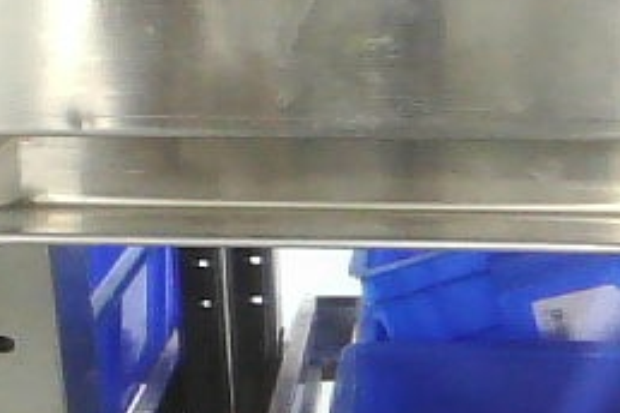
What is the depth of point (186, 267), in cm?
125.1
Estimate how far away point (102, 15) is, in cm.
30.0
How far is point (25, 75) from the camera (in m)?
0.30
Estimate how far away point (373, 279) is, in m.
0.96
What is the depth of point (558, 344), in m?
0.94
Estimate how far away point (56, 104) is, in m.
0.31
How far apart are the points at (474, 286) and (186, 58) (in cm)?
66.9
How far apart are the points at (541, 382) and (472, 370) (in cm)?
5.4
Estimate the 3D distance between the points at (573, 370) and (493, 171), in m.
0.60
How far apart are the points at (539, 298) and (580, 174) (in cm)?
61.9
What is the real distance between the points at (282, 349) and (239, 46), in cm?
100.4
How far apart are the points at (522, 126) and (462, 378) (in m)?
0.64
